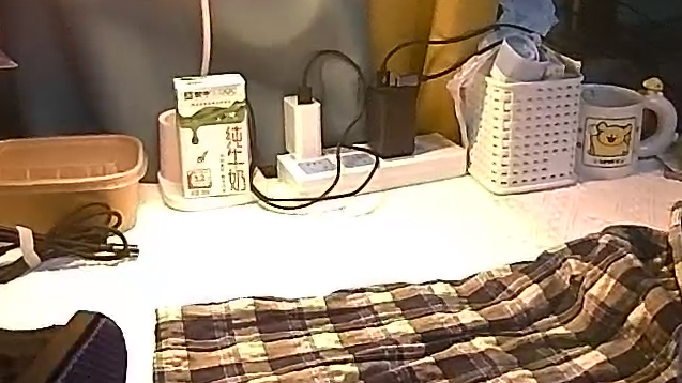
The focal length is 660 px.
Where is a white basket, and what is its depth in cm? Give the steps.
Location: (525, 146)
Endpoints: (475, 131), (579, 135)
Apparent size = sqrt((579 - 475)^2 + (135 - 131)^2) = 104 px
Physical size ≈ 10.6 cm
Depth = focal length * physical size / apparent size = 660 * 10.6 / 104 = 67.3 cm
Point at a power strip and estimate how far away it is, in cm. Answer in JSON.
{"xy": [436, 161], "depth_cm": 67.2}
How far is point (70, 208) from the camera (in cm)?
49.7
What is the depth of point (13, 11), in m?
0.550
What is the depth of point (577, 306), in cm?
42.2
